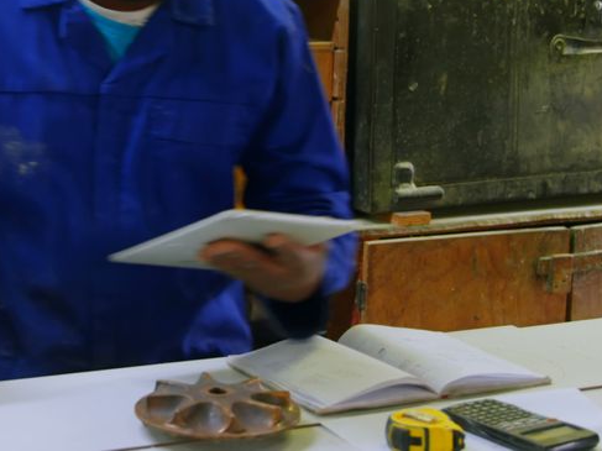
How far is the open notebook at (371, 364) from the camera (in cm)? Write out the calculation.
Endpoints: (231, 362), (549, 382)
Actual size ≈ 36.6 cm
Size in the image = √((549 − 231)² + (382 − 362)²) = 319 px
Focal length ≈ 1420 px
Depth = focal length × actual size ÷ size in the image = 1420 × 36.6 ÷ 319 = 162.9 cm
